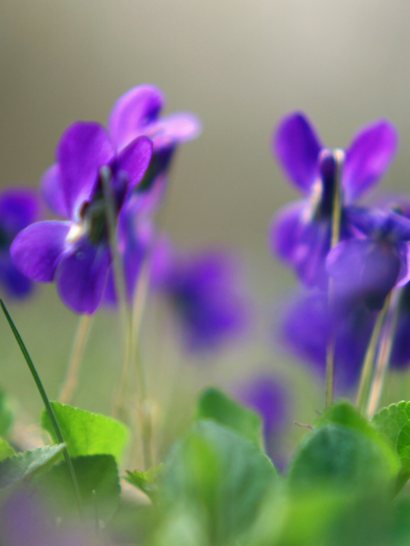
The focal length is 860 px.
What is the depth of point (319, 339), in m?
0.13
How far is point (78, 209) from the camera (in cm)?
9.3
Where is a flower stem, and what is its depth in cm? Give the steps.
Location: (333, 243)
Edges: (327, 407), (338, 149)
Size in pixels = √((338 - 327)² + (407 - 149)²) = 258 px
Actual size ≈ 2.7 cm
Depth = focal length · actual size / size in pixels = 860 · 2.7 / 258 = 9.0 cm
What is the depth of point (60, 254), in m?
0.09
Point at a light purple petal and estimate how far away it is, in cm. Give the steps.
Location: (82, 161)
Edges: (71, 218), (89, 122)
Size in pixels = √((89 - 71)² + (218 - 122)²) = 98 px
Actual size ≈ 1.0 cm
Depth = focal length · actual size / size in pixels = 860 · 1.0 / 98 = 8.8 cm
